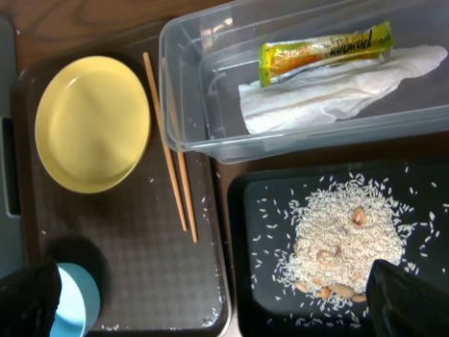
To face the green-and-yellow wrapper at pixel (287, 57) head-on, the hand should translate 8.1 cm right and 4.5 cm up.
To face the light blue bowl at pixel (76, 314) head-on, the hand should translate 18.7 cm left and 28.9 cm down.
To line the gripper up with the plate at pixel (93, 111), it needs to move 16.6 cm left.
In the gripper's forward direction, the gap from the tips to the brown tray at pixel (111, 231) measures 28.0 cm.
The remaining forward travel before the fingers are even with the light blue bowl is 23.8 cm.
